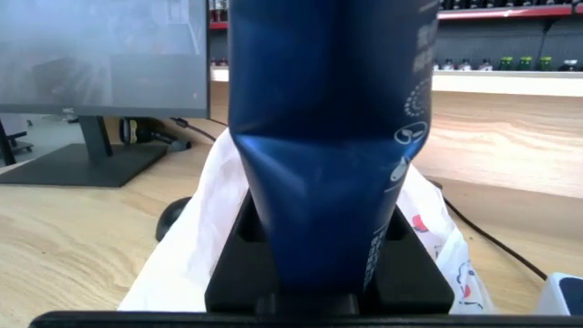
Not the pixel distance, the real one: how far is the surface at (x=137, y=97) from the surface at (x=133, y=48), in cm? roughly 8.1 centimetres
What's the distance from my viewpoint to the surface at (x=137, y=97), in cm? roughly 52.6 centimetres
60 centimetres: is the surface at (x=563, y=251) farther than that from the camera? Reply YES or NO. NO
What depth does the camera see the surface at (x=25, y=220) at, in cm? roughly 41.0 centimetres
